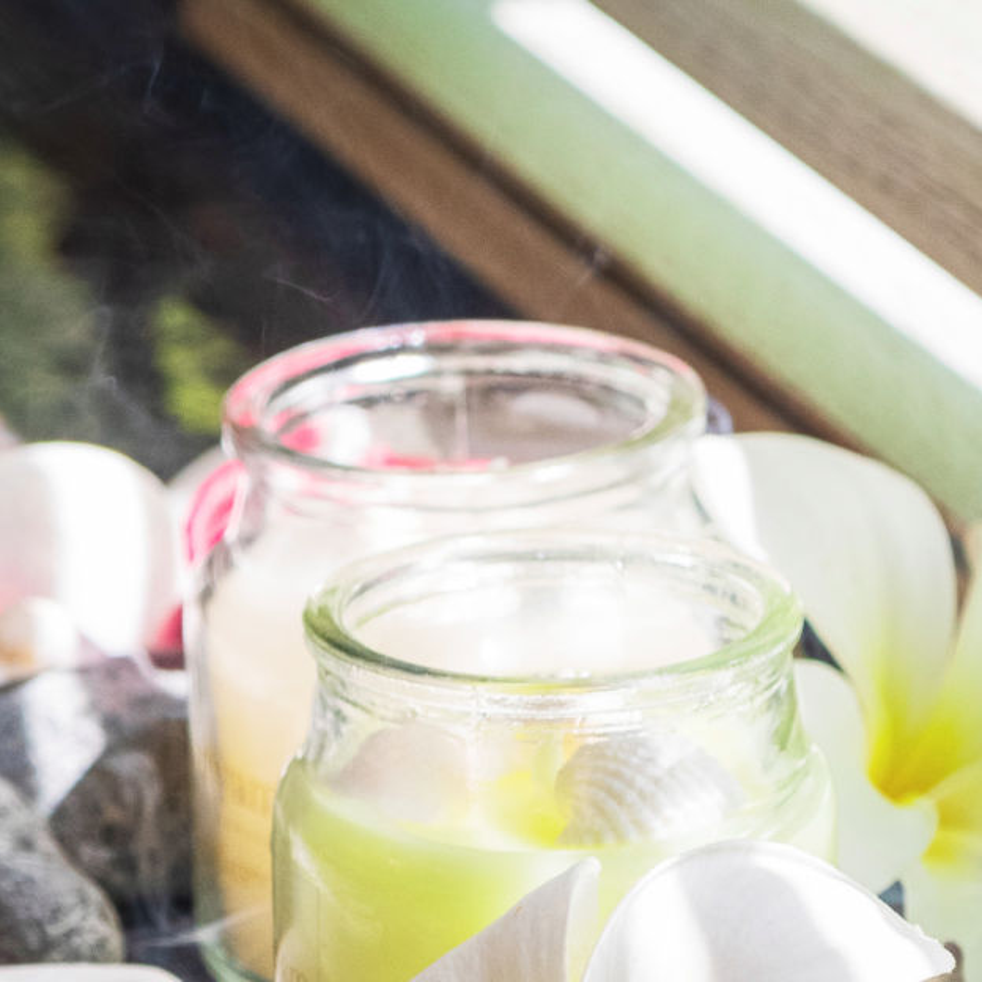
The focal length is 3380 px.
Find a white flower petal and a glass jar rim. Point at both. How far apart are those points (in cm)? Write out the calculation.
White flower petal: at (847, 561), depth ≈ 41.9 cm
Glass jar rim: at (554, 550), depth ≈ 40.6 cm
Gap in the image plane ≈ 3.8 cm
Depth gap = 41.9 − 40.6 = 1.3 cm
Distance = √(gap in the image plane² + depth gap²) = √(3.8² + 1.3²) = 4.0 cm
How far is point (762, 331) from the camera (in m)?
0.475
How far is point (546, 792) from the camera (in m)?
0.374
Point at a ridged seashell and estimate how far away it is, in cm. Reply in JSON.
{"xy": [642, 789], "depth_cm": 37.0}
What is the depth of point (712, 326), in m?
0.485
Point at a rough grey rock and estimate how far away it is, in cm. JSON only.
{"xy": [11, 729], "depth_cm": 45.5}
